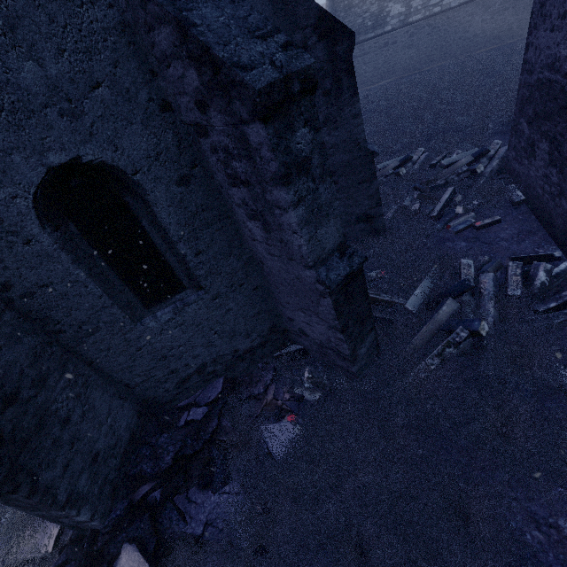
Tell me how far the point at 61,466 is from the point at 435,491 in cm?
407

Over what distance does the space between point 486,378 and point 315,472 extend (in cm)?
258

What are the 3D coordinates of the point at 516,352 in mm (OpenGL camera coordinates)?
(3118, -921, -3801)

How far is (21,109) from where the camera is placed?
2.32 meters

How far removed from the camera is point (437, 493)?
10.1 ft

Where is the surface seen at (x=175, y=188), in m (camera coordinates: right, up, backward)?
(-1.15, 1.02, -3.04)

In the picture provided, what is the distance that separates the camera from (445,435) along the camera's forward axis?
3.46 metres

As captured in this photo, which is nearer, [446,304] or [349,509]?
[349,509]

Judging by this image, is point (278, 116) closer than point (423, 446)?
Yes

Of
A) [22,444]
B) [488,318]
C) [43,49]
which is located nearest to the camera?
[43,49]

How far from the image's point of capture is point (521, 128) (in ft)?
20.5

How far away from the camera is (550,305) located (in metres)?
4.29

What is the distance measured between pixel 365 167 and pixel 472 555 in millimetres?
5649

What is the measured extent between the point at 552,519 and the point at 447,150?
8.79 m

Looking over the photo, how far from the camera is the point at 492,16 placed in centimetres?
1827

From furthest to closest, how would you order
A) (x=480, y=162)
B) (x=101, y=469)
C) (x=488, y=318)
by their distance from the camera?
(x=480, y=162)
(x=488, y=318)
(x=101, y=469)

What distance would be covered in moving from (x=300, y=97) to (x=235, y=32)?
646mm

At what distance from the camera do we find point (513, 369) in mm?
3744

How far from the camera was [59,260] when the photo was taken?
2971 mm

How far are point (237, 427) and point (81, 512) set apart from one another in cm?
186

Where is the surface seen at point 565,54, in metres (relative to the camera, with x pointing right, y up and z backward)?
(4.47, 3.63, -4.49)

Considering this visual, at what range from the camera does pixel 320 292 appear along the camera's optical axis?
3256 mm

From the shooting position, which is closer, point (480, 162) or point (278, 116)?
point (278, 116)
